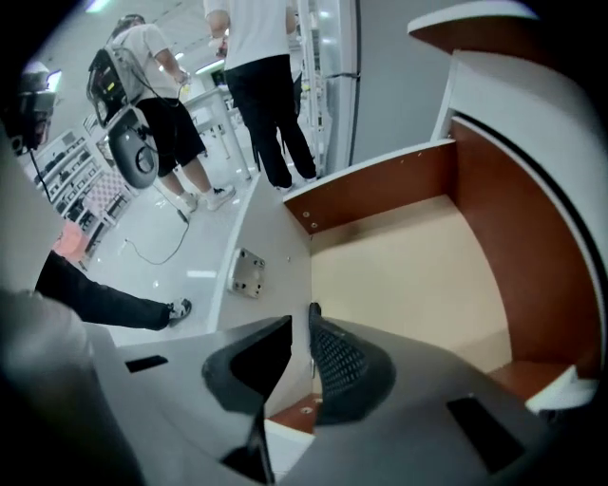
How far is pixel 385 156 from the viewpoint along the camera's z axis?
0.160m

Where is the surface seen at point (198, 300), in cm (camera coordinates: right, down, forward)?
(-57.5, 31.3, 66.0)

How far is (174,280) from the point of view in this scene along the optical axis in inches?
28.87

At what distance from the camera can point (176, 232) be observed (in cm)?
94.5

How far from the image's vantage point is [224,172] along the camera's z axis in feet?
4.435

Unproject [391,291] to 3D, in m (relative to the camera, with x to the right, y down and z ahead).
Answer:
(0.123, 0.066, 0.173)

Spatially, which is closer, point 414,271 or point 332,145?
point 414,271

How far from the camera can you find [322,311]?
0.682ft

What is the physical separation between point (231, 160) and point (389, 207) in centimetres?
187.1

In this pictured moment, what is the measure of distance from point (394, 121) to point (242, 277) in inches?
25.15

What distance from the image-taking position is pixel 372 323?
0.547 ft

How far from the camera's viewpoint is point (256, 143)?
73.2 cm

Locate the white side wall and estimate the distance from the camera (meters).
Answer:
(274, 252), 0.175 meters

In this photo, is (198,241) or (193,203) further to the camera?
(193,203)

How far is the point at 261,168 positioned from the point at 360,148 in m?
1.033

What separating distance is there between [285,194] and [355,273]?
0.947 meters

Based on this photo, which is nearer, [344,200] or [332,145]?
[344,200]

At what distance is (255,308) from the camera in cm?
12.5

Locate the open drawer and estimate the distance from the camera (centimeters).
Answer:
[380, 195], 20.4 centimeters
